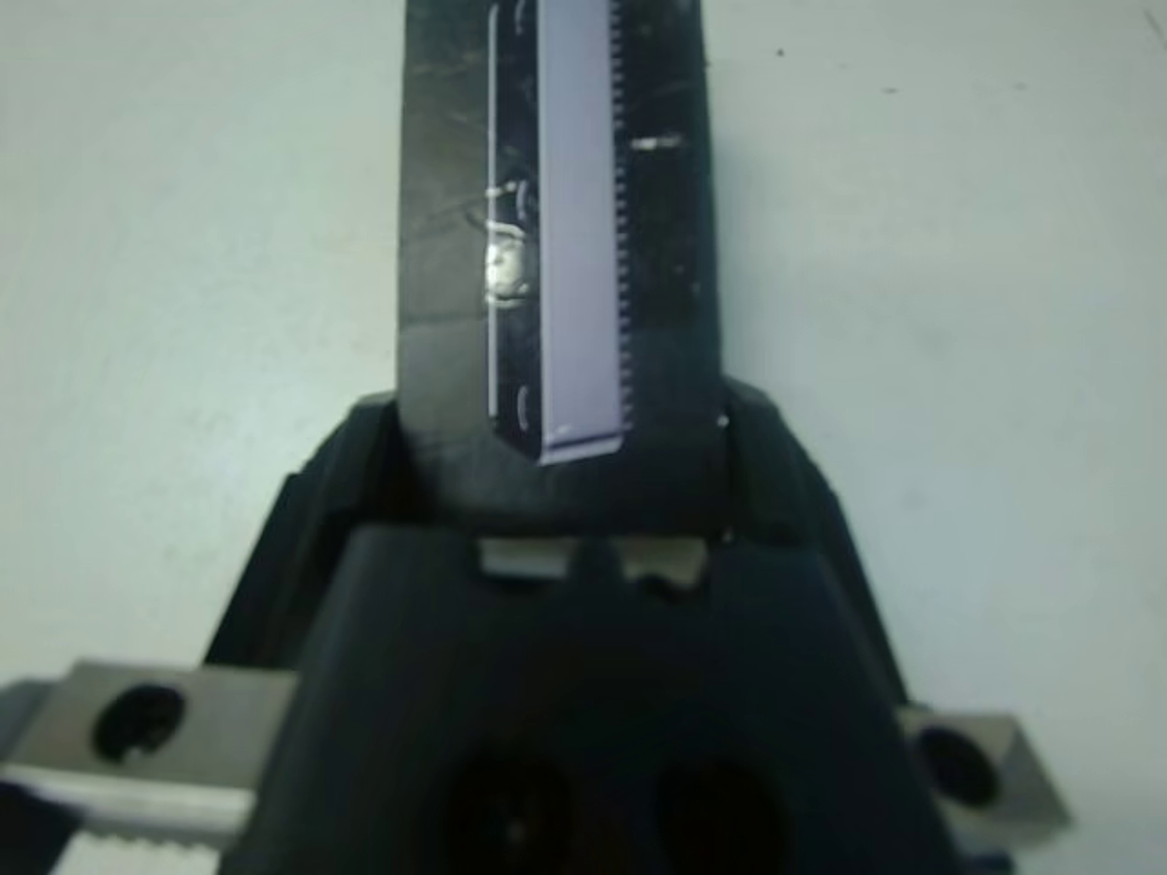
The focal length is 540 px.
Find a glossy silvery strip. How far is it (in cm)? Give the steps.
Pixel: (580, 219)
Edge pixels: (540, 231), (614, 230)
Apparent span = √((614 - 540)² + (231 - 230)²) = 74 px
Physical span ≈ 1.3 cm
Distance = focal length × physical span / apparent span = 540 × 1.3 / 74 = 9.5 cm
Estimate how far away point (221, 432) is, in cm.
12.4
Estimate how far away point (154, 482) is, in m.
0.121
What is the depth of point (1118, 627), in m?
0.096
